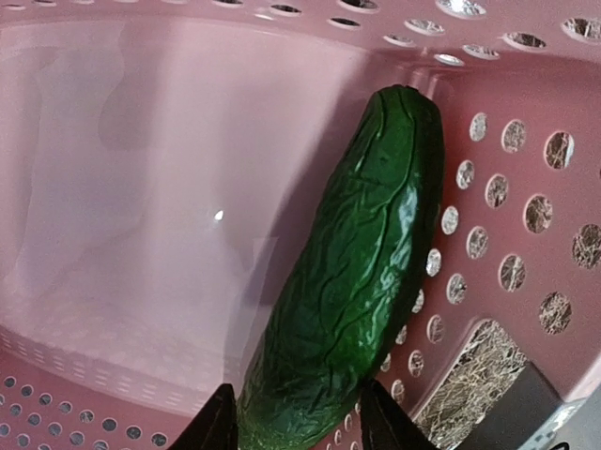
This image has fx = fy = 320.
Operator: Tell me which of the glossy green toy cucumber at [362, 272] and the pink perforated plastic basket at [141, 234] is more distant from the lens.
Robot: pink perforated plastic basket
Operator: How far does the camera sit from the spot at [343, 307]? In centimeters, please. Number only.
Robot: 8.0
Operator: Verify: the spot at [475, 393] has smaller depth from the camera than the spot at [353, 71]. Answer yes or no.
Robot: No.
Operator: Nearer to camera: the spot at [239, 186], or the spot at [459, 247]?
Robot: spot at [459, 247]
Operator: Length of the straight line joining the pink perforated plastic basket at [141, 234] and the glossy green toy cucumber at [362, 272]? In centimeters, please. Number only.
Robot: 8.1
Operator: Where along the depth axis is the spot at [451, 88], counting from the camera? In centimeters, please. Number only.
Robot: 8.5
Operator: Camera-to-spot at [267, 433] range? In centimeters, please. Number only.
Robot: 9.2
